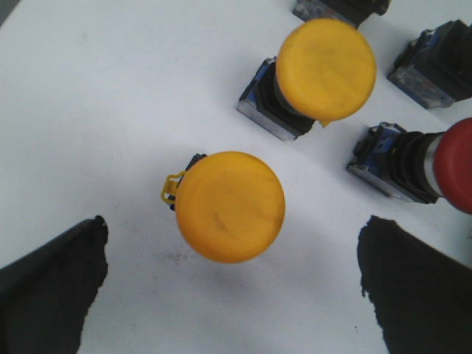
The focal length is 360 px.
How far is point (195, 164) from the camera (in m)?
0.126
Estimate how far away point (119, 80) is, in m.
0.191
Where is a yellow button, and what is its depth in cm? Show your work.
Pixel: (230, 200)
Edge pixels: (230, 152), (230, 262)
Size in the image = 262 - 152 = 110 px
Physical size ≈ 3.8 cm
Distance = focal length × physical size / size in the image = 360 × 3.8 / 110 = 12.4 cm
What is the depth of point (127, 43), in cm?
19.3
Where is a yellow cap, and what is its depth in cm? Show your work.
Pixel: (325, 64)
Edge pixels: (284, 42), (368, 97)
Size in the image = √((368 - 284)² + (97 - 42)²) = 100 px
Physical size ≈ 3.7 cm
Distance = focal length × physical size / size in the image = 360 × 3.7 / 100 = 13.3 cm
